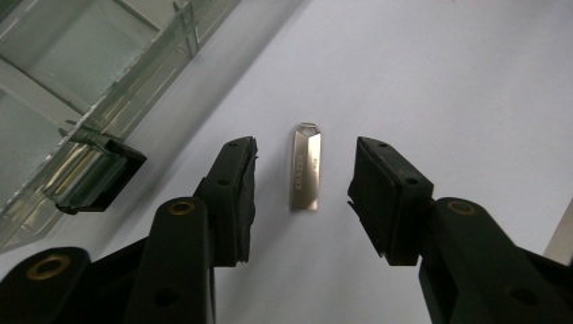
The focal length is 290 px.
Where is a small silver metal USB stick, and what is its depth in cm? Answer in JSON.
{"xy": [306, 166], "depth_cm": 13.1}
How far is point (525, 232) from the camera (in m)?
0.155
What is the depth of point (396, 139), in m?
0.144
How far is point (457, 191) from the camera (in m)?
0.149
